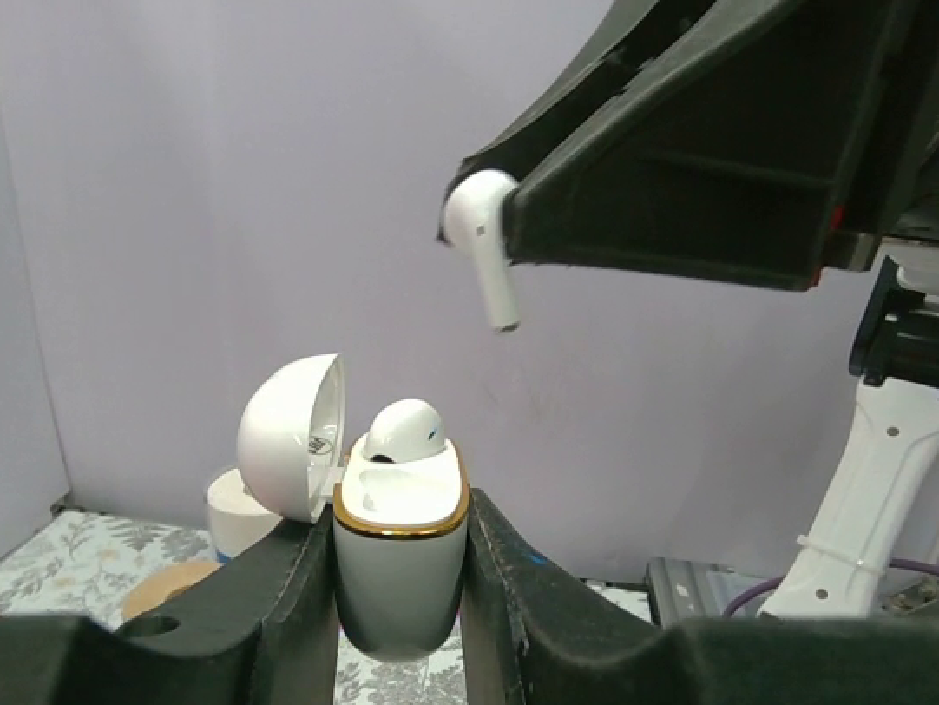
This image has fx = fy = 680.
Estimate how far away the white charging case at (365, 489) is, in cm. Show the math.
True span: about 5.2 cm
Endpoints: (283, 367), (453, 618)
Span in the image = sqrt((453 - 283)^2 + (618 - 367)^2) = 303 px
Depth = focal length * true span / span in the image = 680 * 5.2 / 303 = 11.7 cm
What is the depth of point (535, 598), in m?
0.08
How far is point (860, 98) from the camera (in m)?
0.14
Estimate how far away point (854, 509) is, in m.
0.44
